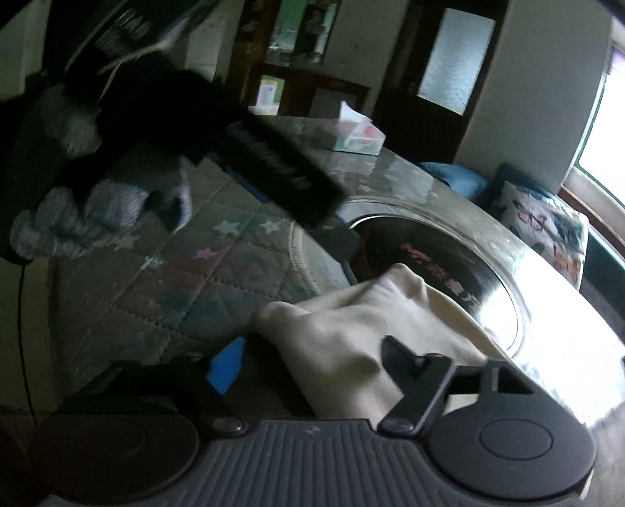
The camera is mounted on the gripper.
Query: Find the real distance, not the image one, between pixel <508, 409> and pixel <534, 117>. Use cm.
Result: 209.2
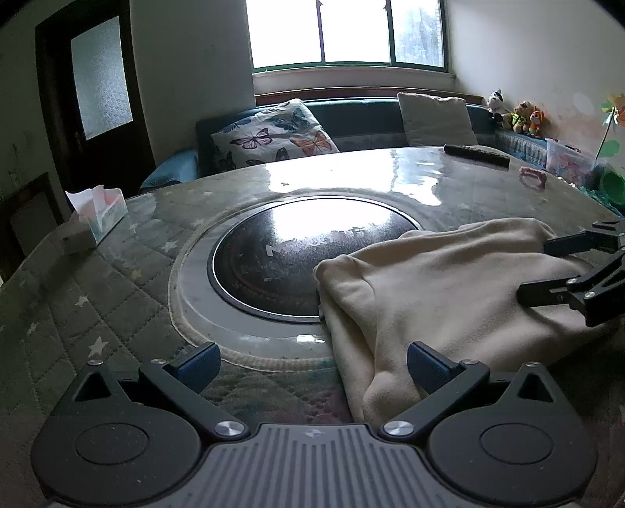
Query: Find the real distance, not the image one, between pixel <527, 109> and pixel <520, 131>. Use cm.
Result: 21.3
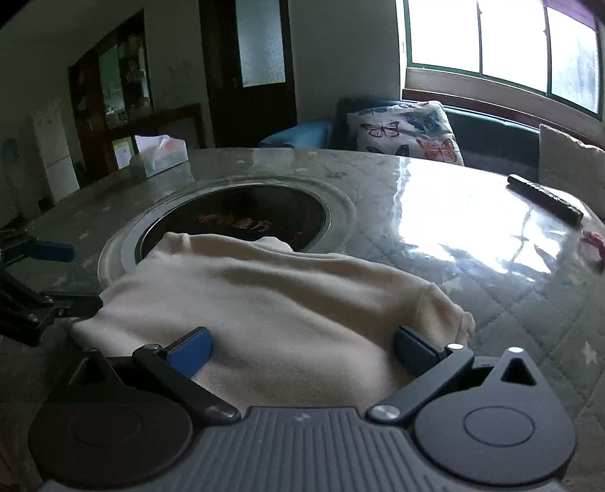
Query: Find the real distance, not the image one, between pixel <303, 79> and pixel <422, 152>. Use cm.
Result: 109.0
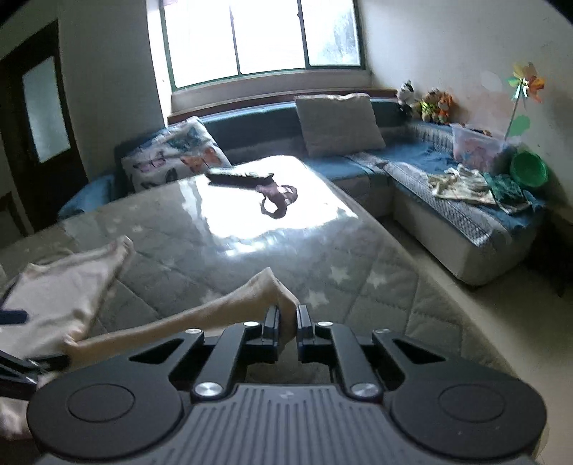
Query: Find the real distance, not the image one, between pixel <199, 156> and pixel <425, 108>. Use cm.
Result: 169.7
